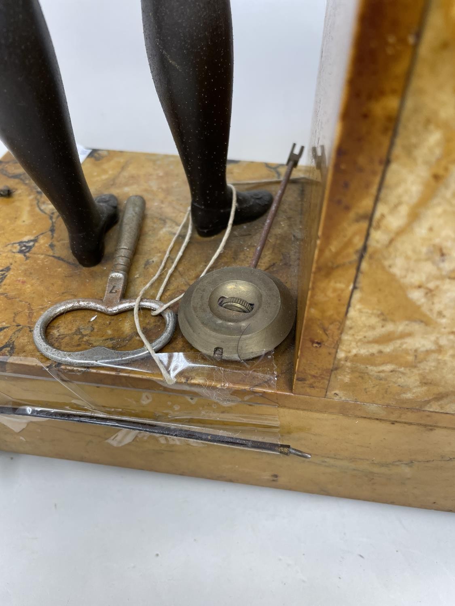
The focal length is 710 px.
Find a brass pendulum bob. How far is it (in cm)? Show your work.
Position in the image: (240, 304)
Edges: (214, 356), (302, 147)
Apparent span = √((302 − 214)² + (356 − 147)²) = 227 px
Actual span ≈ 8.2 cm
Distance from the camera = focal length × actual span / apparent span = 710 × 8.2 / 227 = 25.6 cm
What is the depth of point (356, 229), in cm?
18.9
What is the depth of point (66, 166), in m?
0.263
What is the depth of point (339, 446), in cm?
27.1
